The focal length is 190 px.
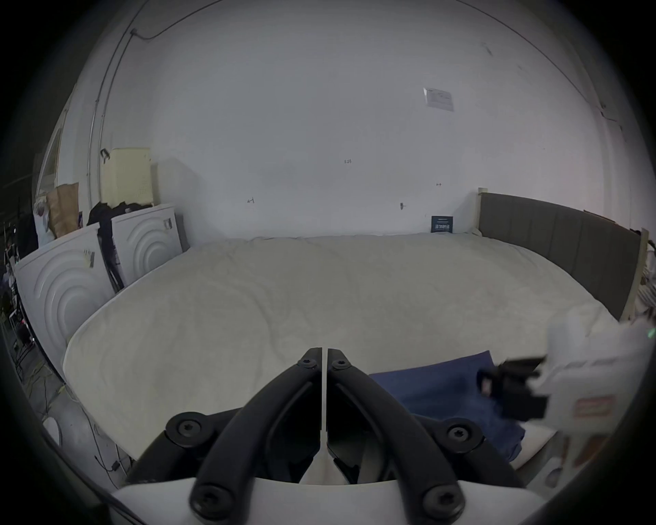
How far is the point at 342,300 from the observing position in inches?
19.02

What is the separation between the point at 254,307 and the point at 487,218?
1376mm

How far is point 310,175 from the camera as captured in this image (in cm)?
111.8

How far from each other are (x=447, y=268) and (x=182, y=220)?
173.7 centimetres

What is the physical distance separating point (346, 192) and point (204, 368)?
1131 millimetres

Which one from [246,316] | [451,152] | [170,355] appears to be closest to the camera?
[170,355]

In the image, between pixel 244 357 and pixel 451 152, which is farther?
pixel 451 152

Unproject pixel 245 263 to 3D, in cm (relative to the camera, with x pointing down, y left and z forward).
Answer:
(0.1, 33.8, 75.3)

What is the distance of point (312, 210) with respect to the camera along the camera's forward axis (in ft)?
3.919

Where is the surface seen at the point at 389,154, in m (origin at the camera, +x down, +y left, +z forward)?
(-0.679, -0.379, 1.052)

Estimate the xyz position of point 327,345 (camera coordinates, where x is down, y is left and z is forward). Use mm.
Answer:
(153, 2, 341)

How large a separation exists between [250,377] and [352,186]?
3.690ft

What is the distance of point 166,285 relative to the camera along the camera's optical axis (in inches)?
22.45

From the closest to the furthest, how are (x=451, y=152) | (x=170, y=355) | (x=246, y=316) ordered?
(x=170, y=355)
(x=246, y=316)
(x=451, y=152)

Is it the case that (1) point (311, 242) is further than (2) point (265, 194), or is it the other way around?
(2) point (265, 194)

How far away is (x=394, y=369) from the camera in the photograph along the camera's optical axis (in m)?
0.278

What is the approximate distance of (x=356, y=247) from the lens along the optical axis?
0.904 meters

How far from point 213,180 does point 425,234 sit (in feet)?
4.811

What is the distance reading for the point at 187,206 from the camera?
3.935 feet

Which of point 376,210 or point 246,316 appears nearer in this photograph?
point 246,316

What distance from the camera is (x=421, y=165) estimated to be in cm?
106.2

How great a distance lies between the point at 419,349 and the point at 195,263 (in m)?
0.936

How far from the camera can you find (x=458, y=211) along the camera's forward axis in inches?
45.14
